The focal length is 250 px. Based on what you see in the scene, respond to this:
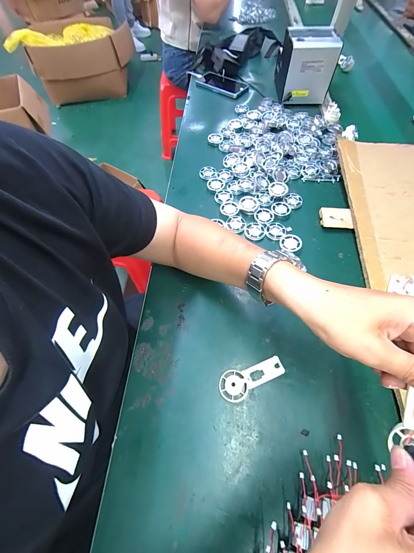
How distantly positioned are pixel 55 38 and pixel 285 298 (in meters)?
2.54

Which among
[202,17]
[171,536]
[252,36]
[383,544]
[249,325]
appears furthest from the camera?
[202,17]

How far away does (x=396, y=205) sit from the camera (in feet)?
1.59

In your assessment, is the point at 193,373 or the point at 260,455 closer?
the point at 260,455

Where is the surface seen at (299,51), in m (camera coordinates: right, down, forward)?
(0.233, -0.564, 0.585)

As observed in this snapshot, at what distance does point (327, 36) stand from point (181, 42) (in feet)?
2.65

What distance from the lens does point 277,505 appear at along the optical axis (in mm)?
305

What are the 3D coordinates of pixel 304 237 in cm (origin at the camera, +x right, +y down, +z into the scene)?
(18.8, -7.5, 47.3)

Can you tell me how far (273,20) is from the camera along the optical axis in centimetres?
102.2

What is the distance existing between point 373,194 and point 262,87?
0.53 metres

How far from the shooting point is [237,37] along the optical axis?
2.651 feet

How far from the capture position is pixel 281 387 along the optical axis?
0.36m

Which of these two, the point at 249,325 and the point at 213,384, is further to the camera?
the point at 249,325

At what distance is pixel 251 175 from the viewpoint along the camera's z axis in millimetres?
547

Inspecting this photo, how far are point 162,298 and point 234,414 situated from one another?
203 millimetres

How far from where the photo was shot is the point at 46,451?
227 mm

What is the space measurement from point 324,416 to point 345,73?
3.607ft

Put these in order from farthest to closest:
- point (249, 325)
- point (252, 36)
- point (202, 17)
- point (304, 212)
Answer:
point (202, 17)
point (252, 36)
point (304, 212)
point (249, 325)

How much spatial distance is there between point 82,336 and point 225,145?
0.55 meters

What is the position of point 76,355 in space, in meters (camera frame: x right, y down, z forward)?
(-0.136, 0.081, 0.269)

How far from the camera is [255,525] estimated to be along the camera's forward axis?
11.81 inches

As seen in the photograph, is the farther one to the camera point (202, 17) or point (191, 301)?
point (202, 17)

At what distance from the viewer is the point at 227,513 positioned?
12.02 inches
